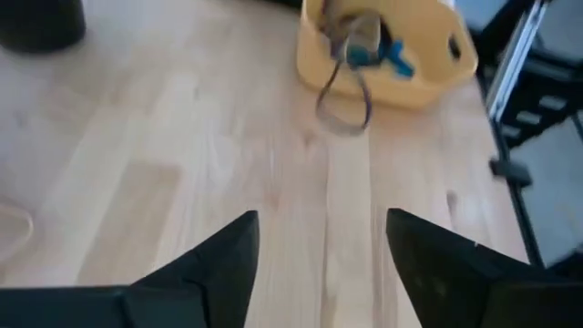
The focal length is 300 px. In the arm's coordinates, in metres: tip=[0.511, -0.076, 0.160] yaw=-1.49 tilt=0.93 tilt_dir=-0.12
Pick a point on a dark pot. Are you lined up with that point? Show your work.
Dark pot: pixel (41, 23)
Spot straight below the gripper: (256, 290)
Offset right in the image ≈ -0.217 m
Offset up in the image ≈ 0.208 m
Image right, in the arm's axes = (cos(yaw), sin(yaw)) = (cos(-1.49), sin(-1.49)) = (0.081, -0.997)
Image up, in the arm's axes = (-sin(yaw), cos(yaw)) = (0.997, 0.081)
Move = offset right * image right + offset up * image up = -0.217 * (0.081, -0.997) + 0.208 * (0.997, 0.081) = (0.190, 0.233) m
Goal = tip + move = (0.511, -0.076) + (0.190, 0.233) = (0.701, 0.157) m
Distance to move = sqrt(0.190^2 + 0.233^2) = 0.301 m
Lined up (within 0.02 m)? 0.301 >= 0.02, so no
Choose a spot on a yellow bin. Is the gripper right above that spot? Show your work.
Yellow bin: pixel (424, 23)
Spot straight below the gripper: (256, 290)
Offset right in the image ≈ 0.195 m
Offset up in the image ≈ 0.334 m
Image right, in the arm's axes = (cos(yaw), sin(yaw)) = (cos(-1.49), sin(-1.49)) = (0.081, -0.997)
Image up, in the arm's axes = (-sin(yaw), cos(yaw)) = (0.997, 0.081)
Move = offset right * image right + offset up * image up = 0.195 * (0.081, -0.997) + 0.334 * (0.997, 0.081) = (0.349, -0.167) m
Goal = tip + move = (0.511, -0.076) + (0.349, -0.167) = (0.860, -0.243) m
Distance to move = sqrt(0.349^2 + (-0.167)^2) = 0.387 m
Lined up (within 0.02 m)? 0.387 >= 0.02, so no
